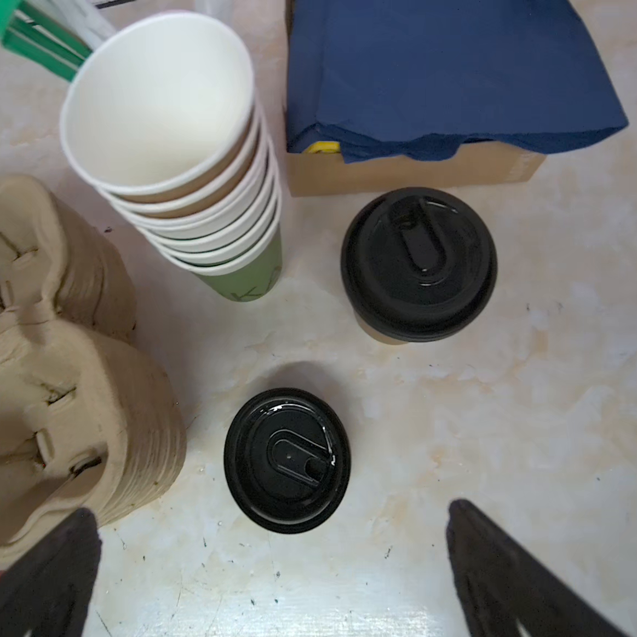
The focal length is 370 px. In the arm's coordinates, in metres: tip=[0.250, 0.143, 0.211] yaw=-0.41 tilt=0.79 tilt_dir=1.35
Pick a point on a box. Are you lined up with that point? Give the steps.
Box: at (415, 173)
Where the gripper would land if it went straight down: (321, 474)
Error right in the picture: about 0.084 m
Error up in the picture: about 0.220 m
Picture right, in the arm's axes = (cos(yaw), sin(yaw)) = (cos(-0.41), sin(-0.41)) = (0.917, -0.399)
Picture up, in the arm's axes = (-sin(yaw), cos(yaw)) = (0.399, 0.917)
Move = error right * picture right + error up * picture up = 0.084 * (0.917, -0.399) + 0.220 * (0.399, 0.917) = (0.165, 0.168) m
Target = tip + move = (0.250, 0.143) + (0.165, 0.168) = (0.415, 0.311) m
Length of the move = sqrt(0.165^2 + 0.168^2) = 0.235 m
Lined up (within 0.02 m)? 0.235 >= 0.02, so no
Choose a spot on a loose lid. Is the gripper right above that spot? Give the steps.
Loose lid: at (286, 458)
Where the gripper would land if it went straight down: (321, 474)
Error right in the picture: about -0.026 m
Error up in the picture: about 0.010 m
Picture right, in the arm's axes = (cos(yaw), sin(yaw)) = (cos(-0.41), sin(-0.41)) = (0.917, -0.399)
Picture up, in the arm's axes = (-sin(yaw), cos(yaw)) = (0.399, 0.917)
Move = error right * picture right + error up * picture up = -0.026 * (0.917, -0.399) + 0.010 * (0.399, 0.917) = (-0.020, 0.020) m
Target = tip + move = (0.250, 0.143) + (-0.020, 0.020) = (0.230, 0.163) m
Length of the move = sqrt((-0.020)^2 + 0.020^2) = 0.028 m
Lined up (within 0.02 m)? 0.028 >= 0.02, so no
